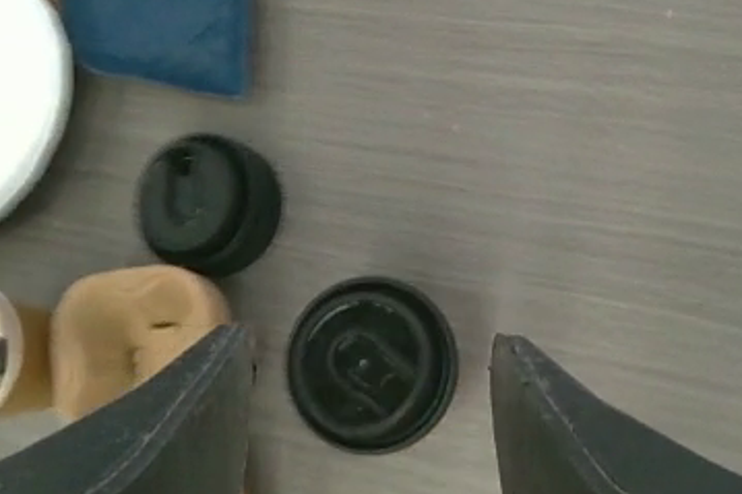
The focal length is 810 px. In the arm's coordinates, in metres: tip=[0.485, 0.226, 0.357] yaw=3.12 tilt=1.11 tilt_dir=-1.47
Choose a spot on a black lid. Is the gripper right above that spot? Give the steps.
Black lid: pixel (373, 352)
Where the gripper would land: (519, 416)
Offset right in the picture ≈ -0.062 m
Offset up in the picture ≈ 0.028 m
Picture right, in the arm's axes = (cos(yaw), sin(yaw)) = (cos(3.12), sin(3.12)) = (-1.000, 0.022)
Picture up, in the arm's axes = (-sin(yaw), cos(yaw)) = (-0.022, -1.000)
Move = offset right · picture right + offset up · picture up = -0.062 · (-1.000, 0.022) + 0.028 · (-0.022, -1.000) = (0.061, -0.029) m
New position = tip + move = (0.485, 0.226) + (0.061, -0.029) = (0.546, 0.197) m
Distance to move = √(0.061² + (-0.029)²) = 0.068 m
Lined up (within 0.02 m)? 0.068 ≥ 0.02, so no
